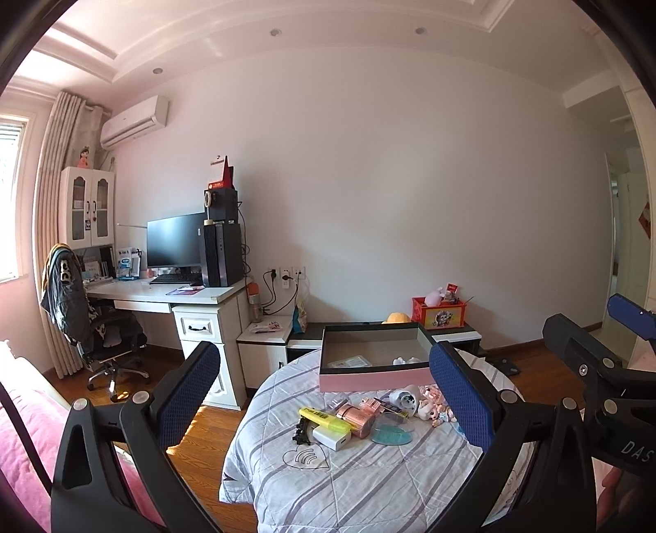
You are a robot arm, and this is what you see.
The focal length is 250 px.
**Question:** From this vantage point, how far off is the low cabinet at pixel (455, 334)? Give it in cm. Return JSON.
**Answer:** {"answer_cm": 135.3}

**Question:** depth check: the teal disc at pixel (392, 433) vs the white desk at pixel (163, 295), which is farther
Return JSON.
**Answer:** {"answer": "white desk"}

**Question:** what is distance of the pink box at pixel (371, 379) to the camera
Give it in cm. Return JSON.
**Answer:** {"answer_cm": 47.2}

**Question:** Depth-wise, the striped cloth at pixel (369, 484) or the spot at (258, 81): which comes first? Return JSON.
**Answer:** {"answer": "striped cloth at pixel (369, 484)"}

**Question:** Looking at this photo, what's the depth of the spot at (194, 133)? Give it in cm. Return JSON.
**Answer:** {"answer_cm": 159.5}

